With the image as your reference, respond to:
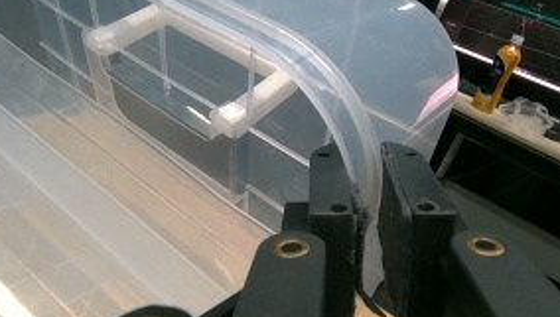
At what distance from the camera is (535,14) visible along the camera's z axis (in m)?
1.316

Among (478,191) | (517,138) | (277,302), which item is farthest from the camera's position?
(478,191)

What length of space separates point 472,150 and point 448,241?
68.58 inches

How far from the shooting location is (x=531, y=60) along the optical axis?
4.429ft

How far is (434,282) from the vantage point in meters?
0.078

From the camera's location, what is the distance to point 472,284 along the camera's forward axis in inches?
2.40

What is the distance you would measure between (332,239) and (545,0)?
1573 mm

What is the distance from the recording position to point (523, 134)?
40.41 inches

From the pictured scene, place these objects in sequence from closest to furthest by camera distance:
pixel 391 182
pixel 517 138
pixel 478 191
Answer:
pixel 391 182 → pixel 517 138 → pixel 478 191

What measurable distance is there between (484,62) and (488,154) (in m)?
0.449

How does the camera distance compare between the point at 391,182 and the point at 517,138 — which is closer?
the point at 391,182

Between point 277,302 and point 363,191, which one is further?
point 363,191

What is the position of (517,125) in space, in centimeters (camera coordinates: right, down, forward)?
(63.8, -9.0, 108.2)

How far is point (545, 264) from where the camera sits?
1434 millimetres

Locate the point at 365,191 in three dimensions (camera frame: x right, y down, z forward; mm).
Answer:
(21, 8, 101)

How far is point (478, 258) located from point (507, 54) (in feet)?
4.007

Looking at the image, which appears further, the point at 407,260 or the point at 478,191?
the point at 478,191

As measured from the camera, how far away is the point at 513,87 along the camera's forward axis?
1.406 meters

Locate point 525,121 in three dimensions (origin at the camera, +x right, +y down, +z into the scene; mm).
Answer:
(667, -101, 1092)

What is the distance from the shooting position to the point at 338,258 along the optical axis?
0.081m

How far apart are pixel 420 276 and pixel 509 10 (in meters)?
1.570

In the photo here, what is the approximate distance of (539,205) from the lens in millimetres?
1674

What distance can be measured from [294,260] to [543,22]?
1.580 meters
